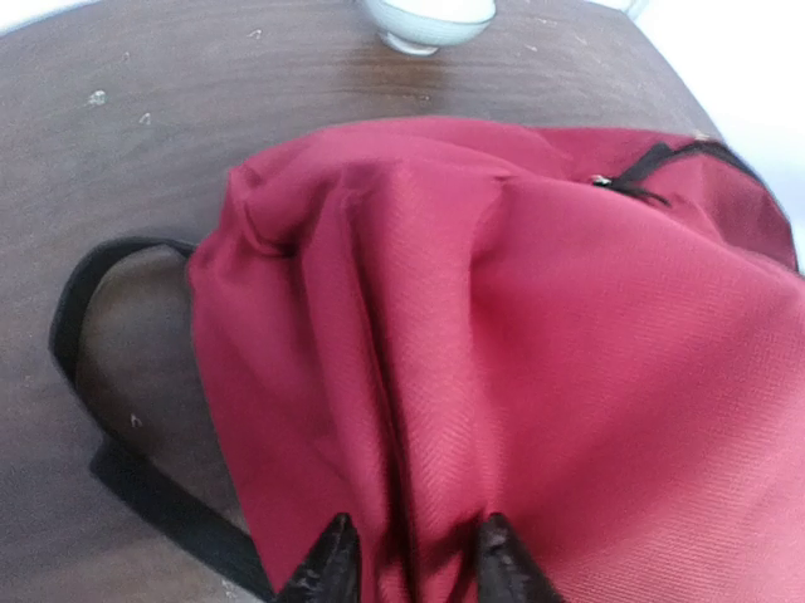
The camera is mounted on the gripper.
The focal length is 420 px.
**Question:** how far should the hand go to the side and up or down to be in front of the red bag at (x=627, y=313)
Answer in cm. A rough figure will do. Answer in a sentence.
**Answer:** In the wrist camera view, aligning the jaws with the red bag at (x=627, y=313) takes a move of 6cm right and 4cm up.

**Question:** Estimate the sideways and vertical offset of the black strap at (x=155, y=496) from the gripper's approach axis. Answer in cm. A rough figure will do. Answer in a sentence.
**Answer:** The alignment correction needed for the black strap at (x=155, y=496) in the end effector's frame is 13cm left and 6cm down.

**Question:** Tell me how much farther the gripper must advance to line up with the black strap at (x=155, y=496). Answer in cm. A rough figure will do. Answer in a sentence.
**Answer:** The remaining forward travel before the fingers are even with the black strap at (x=155, y=496) is 5cm.

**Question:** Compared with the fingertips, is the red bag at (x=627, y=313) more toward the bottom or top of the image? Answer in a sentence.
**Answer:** The red bag at (x=627, y=313) is closer to the top edge than the fingertips.

